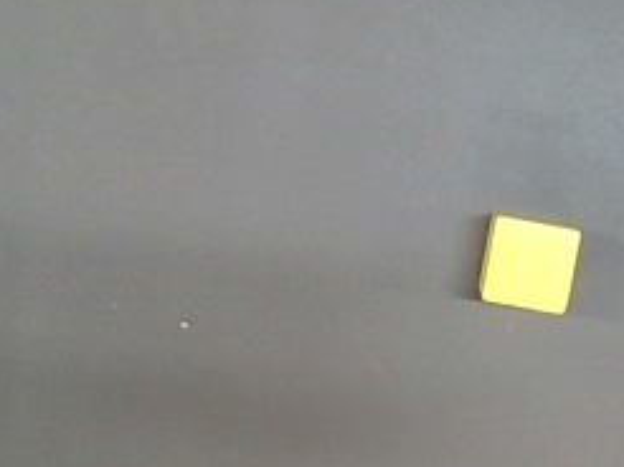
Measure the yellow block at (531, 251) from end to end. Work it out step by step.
Actual span ≈ 5.1 cm
Edges: (521, 308), (537, 221)
Span in pixels = √((537 − 521)² + (308 − 221)²) = 88 px
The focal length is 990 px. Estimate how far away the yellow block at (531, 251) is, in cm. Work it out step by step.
Distance from the camera = focal length × actual span / span in pixels = 990 × 5.1 / 88 = 57.4 cm
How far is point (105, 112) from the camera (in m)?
0.596
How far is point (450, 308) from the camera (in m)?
0.612
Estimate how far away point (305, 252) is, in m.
0.607
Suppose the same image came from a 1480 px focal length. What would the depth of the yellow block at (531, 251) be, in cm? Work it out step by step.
Distance from the camera = focal length × actual span / span in pixels = 1480 × 5.1 / 88 = 85.8 cm
